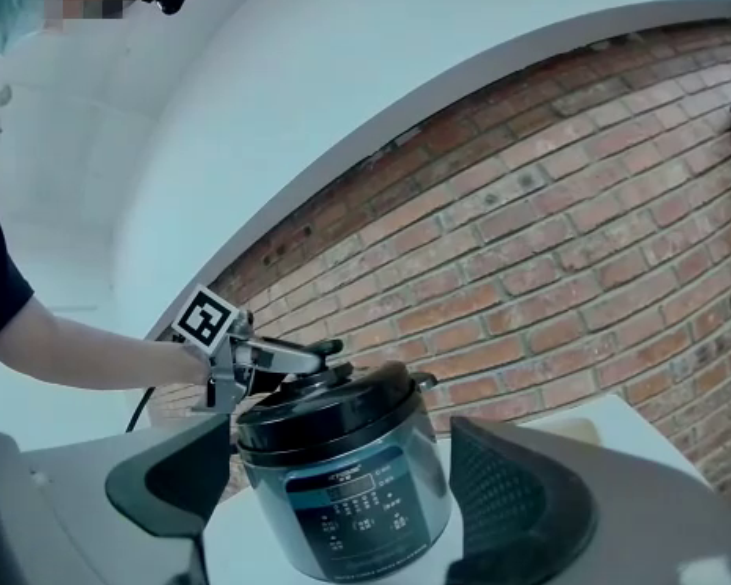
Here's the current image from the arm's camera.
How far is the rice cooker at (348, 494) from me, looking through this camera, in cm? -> The rice cooker at (348, 494) sits about 16.3 centimetres away.
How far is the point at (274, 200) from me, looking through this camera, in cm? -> The point at (274, 200) sits about 55.8 centimetres away.
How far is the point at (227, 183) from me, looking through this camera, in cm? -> The point at (227, 183) sits about 63.8 centimetres away.
